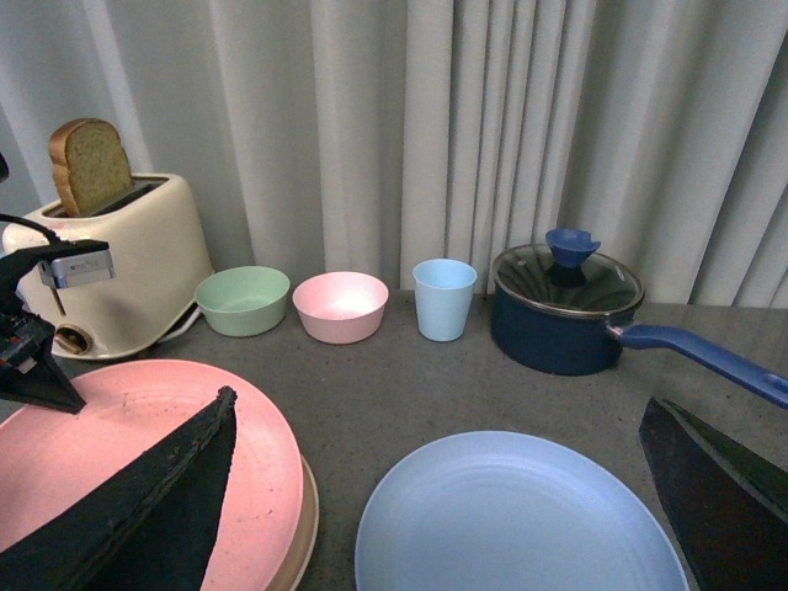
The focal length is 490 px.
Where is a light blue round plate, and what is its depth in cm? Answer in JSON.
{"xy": [517, 525], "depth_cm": 37.8}
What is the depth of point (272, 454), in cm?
36.0
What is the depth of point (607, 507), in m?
0.383
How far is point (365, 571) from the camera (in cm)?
32.5
